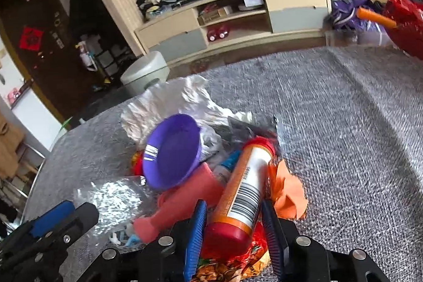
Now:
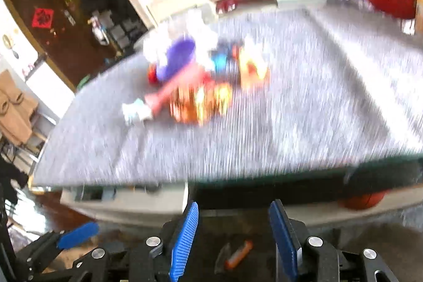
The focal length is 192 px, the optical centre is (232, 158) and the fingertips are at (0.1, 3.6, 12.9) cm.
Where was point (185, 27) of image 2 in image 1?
[181, 96]
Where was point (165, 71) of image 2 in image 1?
[156, 169]
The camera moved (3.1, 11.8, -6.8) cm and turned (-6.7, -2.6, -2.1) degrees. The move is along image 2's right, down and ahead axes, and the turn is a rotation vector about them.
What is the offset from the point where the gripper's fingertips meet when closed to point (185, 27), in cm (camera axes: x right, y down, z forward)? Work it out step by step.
Match in image 1: (181, 96)
Lens distortion: too large to triangulate
Depth ≈ 23.3 cm
Right of the camera ≈ -7.0 cm
Down from the camera ≈ -19.6 cm
Offset = (right, down, depth) - fingertips = (-7.0, -19.6, 23.3) - (0.1, 3.6, 12.9) = (-7.1, -23.2, 10.4) cm
Would closing now pinch that exact spot? no
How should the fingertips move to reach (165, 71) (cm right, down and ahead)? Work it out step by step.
Match in image 1: (156, 169)
Lens distortion: too large to triangulate
Depth ≈ 25.8 cm
Right of the camera ≈ -10.1 cm
Down from the camera ≈ -13.2 cm
Offset = (right, down, depth) - fingertips = (-10.1, -13.2, 25.8) - (0.1, 3.6, 12.9) = (-10.2, -16.8, 12.9) cm
Would closing now pinch that exact spot? no
